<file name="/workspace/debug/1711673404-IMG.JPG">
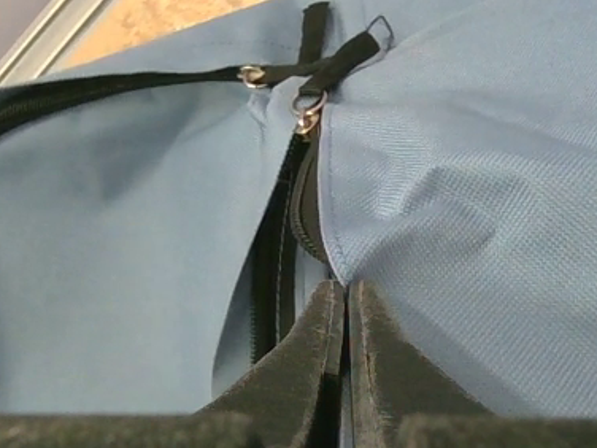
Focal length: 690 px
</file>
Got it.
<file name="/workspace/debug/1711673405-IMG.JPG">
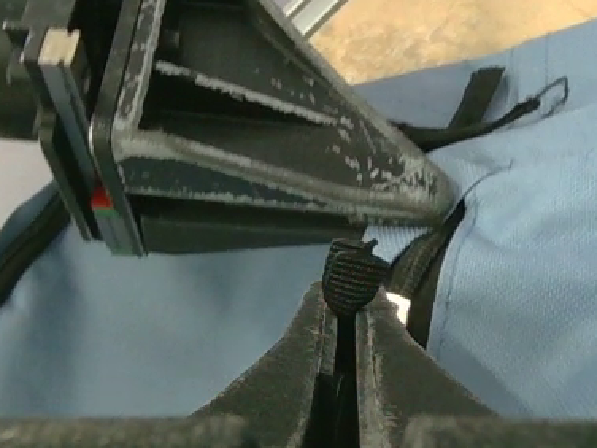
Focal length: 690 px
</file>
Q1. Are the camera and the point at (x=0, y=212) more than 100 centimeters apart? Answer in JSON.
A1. {"estimate": false}

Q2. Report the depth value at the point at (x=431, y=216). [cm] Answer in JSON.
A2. {"estimate_cm": 18}

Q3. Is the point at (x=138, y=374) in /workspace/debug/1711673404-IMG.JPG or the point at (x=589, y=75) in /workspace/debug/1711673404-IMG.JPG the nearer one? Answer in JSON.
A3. {"estimate": "point at (x=589, y=75) in /workspace/debug/1711673404-IMG.JPG"}

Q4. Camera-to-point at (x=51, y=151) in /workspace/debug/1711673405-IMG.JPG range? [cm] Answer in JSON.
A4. {"estimate_cm": 16}

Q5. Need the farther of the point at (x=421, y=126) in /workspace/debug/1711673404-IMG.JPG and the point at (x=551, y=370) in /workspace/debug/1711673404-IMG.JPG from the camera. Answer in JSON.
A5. {"estimate": "point at (x=421, y=126) in /workspace/debug/1711673404-IMG.JPG"}

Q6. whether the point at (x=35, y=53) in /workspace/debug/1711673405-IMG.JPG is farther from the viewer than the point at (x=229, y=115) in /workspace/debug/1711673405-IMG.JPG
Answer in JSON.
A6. {"estimate": false}

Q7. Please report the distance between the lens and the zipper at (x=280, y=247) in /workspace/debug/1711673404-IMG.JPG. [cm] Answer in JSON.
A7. {"estimate_cm": 24}

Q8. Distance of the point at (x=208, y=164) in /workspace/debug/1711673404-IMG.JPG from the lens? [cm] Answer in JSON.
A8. {"estimate_cm": 29}

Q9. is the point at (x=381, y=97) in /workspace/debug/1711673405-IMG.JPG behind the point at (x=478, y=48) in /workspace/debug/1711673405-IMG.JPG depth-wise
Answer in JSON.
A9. {"estimate": false}

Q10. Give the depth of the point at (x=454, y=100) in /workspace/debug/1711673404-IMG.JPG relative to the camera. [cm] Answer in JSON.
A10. {"estimate_cm": 22}

